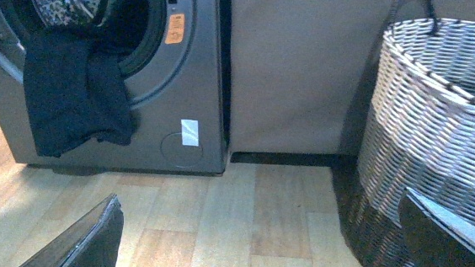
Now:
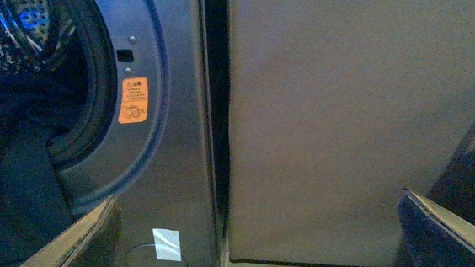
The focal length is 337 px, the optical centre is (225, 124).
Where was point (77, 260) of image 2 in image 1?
on the gripper
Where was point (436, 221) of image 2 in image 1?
on the gripper
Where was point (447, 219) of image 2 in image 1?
on the gripper
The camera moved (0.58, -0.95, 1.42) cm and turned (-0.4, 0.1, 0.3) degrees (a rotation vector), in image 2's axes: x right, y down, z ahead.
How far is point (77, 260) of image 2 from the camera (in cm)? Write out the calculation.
Same point in image 1: it moves with the camera, so can't triangulate
Depth ~ 7.5 cm
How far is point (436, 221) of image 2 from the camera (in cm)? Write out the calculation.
Same point in image 1: it moves with the camera, so can't triangulate
Depth ~ 8.3 cm
